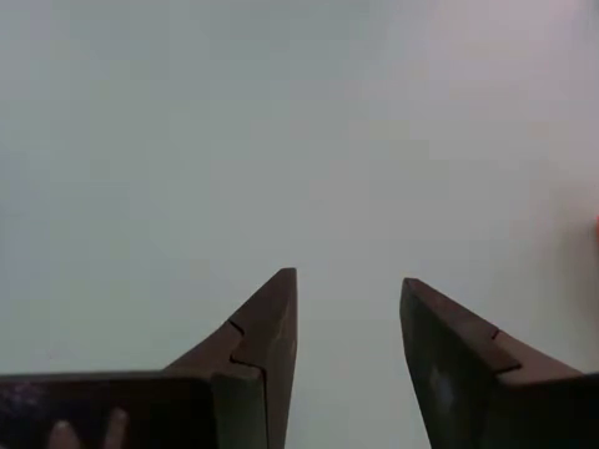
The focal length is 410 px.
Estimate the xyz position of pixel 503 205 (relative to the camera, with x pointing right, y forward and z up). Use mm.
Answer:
(116, 229, 11)

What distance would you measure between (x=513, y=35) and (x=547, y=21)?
62mm

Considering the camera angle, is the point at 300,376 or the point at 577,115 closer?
the point at 300,376

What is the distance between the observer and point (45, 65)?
207mm

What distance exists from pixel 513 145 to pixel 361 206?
128 mm

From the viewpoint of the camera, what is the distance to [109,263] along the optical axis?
0.162 m

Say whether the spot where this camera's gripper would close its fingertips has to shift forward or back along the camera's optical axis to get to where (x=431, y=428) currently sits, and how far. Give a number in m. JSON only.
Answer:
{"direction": "back", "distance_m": 0.024}

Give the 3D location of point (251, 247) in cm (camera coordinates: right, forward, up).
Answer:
(-2.1, 18.0, -1.0)

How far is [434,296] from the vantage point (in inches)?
3.55

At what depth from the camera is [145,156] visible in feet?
0.631

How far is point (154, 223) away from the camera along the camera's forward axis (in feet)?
0.574

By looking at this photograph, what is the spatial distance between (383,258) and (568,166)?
6.44 inches

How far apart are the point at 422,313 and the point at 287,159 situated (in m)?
0.140

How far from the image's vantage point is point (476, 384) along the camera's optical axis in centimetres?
6.4

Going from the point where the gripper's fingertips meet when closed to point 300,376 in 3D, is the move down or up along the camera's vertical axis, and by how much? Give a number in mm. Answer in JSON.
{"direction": "down", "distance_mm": 39}

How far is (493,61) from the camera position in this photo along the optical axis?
309mm

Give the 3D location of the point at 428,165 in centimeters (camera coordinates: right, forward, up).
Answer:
(7.4, 23.2, 3.4)

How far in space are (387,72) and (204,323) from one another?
0.661 ft

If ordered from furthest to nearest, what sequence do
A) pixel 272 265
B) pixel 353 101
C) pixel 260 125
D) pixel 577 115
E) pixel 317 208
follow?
1. pixel 577 115
2. pixel 353 101
3. pixel 260 125
4. pixel 317 208
5. pixel 272 265

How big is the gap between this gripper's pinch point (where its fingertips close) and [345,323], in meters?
0.066

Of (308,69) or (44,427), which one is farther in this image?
(308,69)

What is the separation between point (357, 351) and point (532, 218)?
13.8 centimetres

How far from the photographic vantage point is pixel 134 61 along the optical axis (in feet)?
0.729

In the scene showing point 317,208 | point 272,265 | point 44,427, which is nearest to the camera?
point 44,427

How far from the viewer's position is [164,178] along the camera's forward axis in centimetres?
18.8

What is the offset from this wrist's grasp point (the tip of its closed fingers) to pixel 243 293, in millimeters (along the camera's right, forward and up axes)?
(-36, 59, -9)

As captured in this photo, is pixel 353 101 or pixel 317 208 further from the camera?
pixel 353 101
